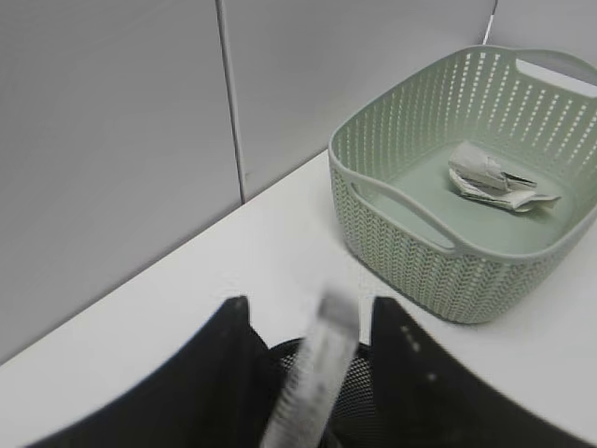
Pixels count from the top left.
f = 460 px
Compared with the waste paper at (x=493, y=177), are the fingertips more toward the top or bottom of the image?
bottom

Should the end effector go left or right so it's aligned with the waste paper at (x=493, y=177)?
right

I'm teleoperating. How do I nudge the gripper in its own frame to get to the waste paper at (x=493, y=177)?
5.7 inches right; 1.2 inches down; 9.4 inches forward

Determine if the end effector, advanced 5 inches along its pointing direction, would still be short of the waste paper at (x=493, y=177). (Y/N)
Y

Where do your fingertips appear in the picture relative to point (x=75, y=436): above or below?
above

